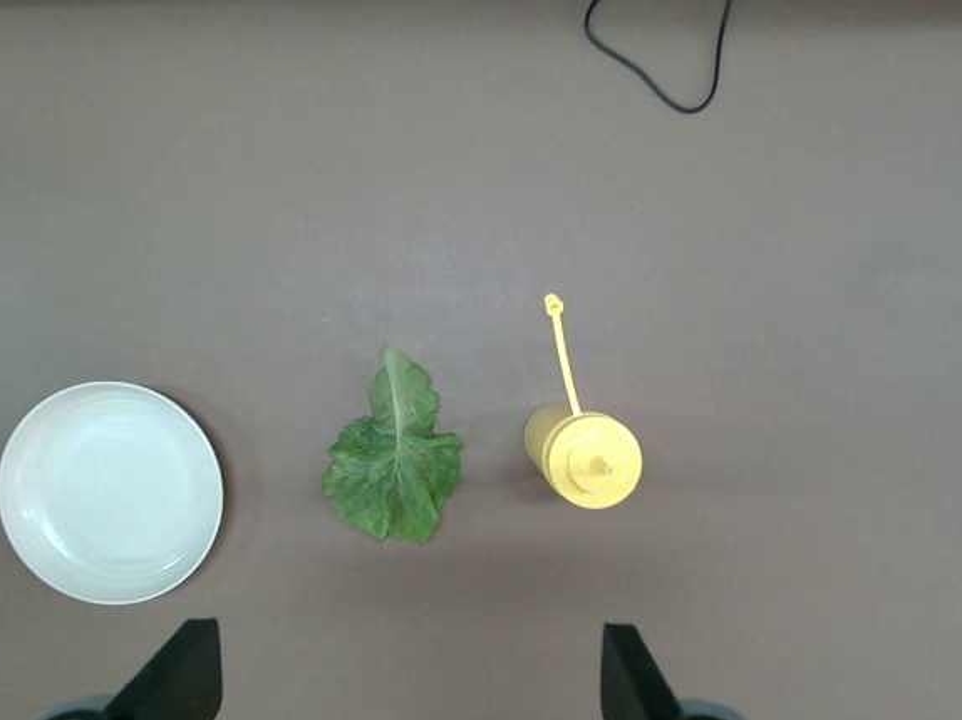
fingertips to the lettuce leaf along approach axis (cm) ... 40.6
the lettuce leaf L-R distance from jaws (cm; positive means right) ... -4.6
